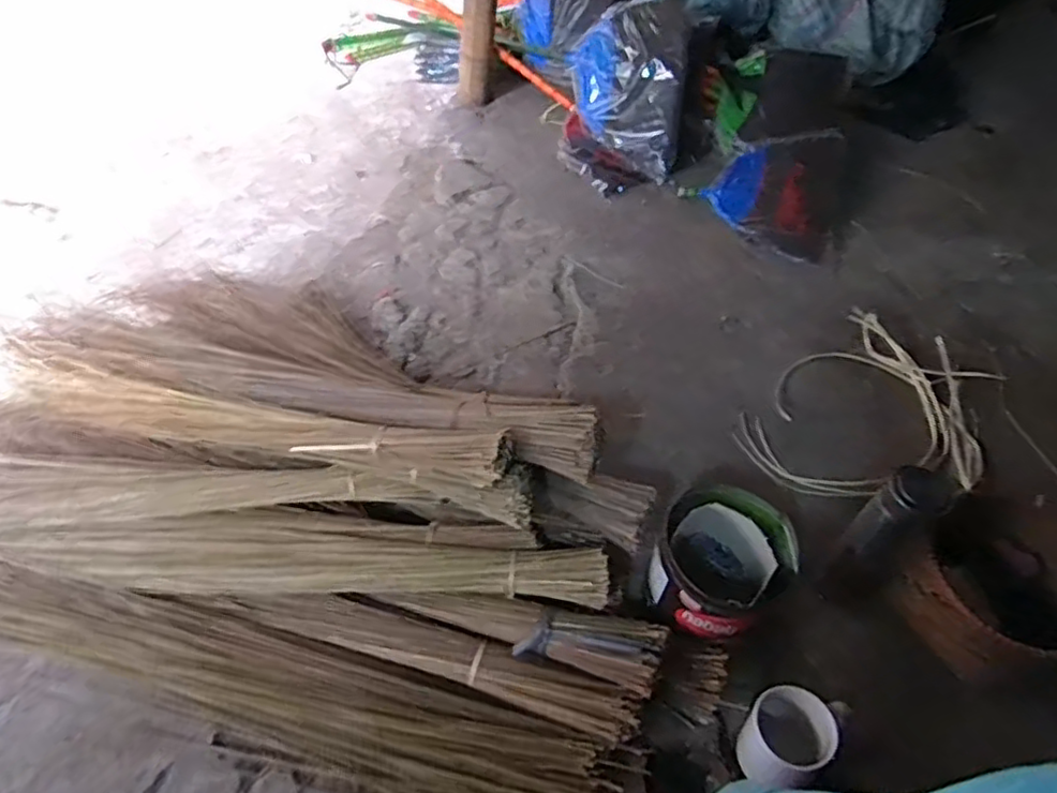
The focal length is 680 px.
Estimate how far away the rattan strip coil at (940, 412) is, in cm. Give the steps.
Endpoints: (731, 433), (977, 435)
True span ≈ 37.1 cm
Span in pixels = √((977 − 731)² + (435 − 433)²) = 246 px
Distance from the camera = focal length × true span / span in pixels = 680 × 37.1 / 246 = 102.6 cm
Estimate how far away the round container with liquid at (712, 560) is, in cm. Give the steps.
Endpoints: (648, 560), (800, 560)
True span ≈ 17.6 cm
Span in pixels = 800 − 648 = 152 px
Distance from the camera = focal length × true span / span in pixels = 680 × 17.6 / 152 = 78.7 cm
